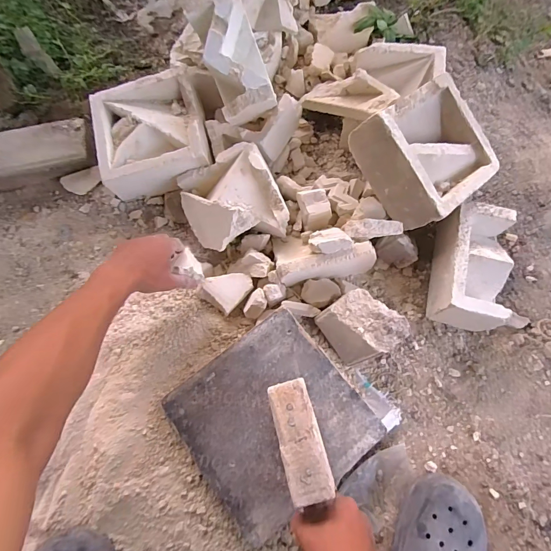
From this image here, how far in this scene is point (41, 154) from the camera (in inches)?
28.49

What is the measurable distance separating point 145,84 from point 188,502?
722 mm

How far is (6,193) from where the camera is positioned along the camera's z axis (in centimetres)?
76.0

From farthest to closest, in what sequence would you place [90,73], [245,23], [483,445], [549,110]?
[549,110] > [90,73] > [245,23] > [483,445]

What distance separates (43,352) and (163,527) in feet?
1.206

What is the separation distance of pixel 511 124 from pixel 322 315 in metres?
0.602

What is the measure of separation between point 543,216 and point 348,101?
43.9 centimetres

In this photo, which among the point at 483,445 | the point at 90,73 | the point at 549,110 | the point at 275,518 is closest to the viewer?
the point at 275,518

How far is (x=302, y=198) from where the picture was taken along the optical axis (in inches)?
26.69

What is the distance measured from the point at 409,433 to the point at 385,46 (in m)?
0.743

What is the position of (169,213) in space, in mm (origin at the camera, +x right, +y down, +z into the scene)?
(-215, -124, 743)

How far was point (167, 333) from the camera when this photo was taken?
601mm

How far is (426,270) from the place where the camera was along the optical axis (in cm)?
70.5

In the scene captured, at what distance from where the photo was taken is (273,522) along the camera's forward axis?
0.499 meters

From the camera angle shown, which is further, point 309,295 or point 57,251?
point 57,251

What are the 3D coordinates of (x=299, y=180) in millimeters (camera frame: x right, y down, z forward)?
(51, -197, 764)

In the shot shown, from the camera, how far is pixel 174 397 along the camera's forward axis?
0.551 meters

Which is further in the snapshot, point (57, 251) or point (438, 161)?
point (57, 251)

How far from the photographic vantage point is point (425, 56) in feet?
2.426

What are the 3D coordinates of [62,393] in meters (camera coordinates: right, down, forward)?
(-0.172, 0.095, 0.296)

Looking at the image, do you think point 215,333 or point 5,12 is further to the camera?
point 5,12

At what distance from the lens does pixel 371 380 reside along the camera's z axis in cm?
63.0

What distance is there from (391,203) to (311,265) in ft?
0.598
